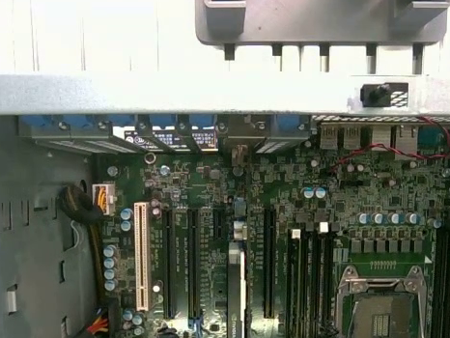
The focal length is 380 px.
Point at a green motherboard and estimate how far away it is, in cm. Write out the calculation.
Position in the image: (260, 251)
Endpoints: (106, 284), (432, 288)
Size in pixels = √((432 - 106)² + (288 - 284)²) = 326 px
Actual size ≈ 26.9 cm
Depth = focal length · actual size / size in pixels = 380 · 26.9 / 326 = 31.4 cm
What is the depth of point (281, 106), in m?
0.15
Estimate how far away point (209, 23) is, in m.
0.29
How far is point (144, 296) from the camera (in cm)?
29.9
